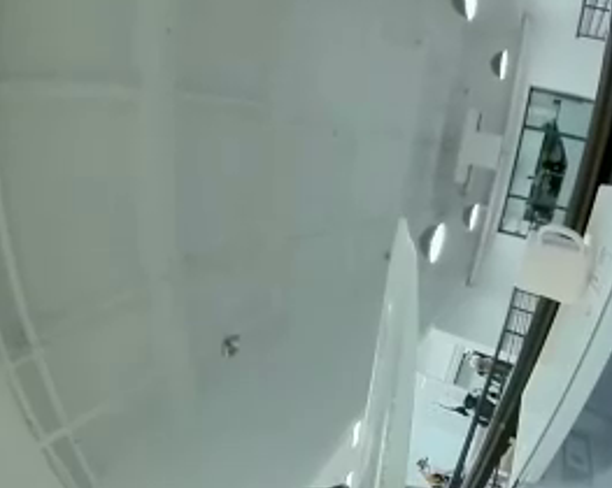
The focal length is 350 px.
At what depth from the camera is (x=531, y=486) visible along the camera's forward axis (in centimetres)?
34.4

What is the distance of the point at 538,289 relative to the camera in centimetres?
39.9

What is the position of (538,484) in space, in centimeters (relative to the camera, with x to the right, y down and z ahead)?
(32.0, 33.0, 34.6)

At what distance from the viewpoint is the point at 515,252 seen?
584.0 cm

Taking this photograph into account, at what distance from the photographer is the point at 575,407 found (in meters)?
0.304

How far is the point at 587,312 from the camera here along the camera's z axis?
331 millimetres

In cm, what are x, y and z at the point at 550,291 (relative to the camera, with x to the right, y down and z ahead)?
(32.1, 5.2, 39.2)

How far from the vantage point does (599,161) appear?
647 millimetres

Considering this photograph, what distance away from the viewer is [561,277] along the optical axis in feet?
1.237

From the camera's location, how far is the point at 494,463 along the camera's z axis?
3.011 feet

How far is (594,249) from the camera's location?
0.368 m
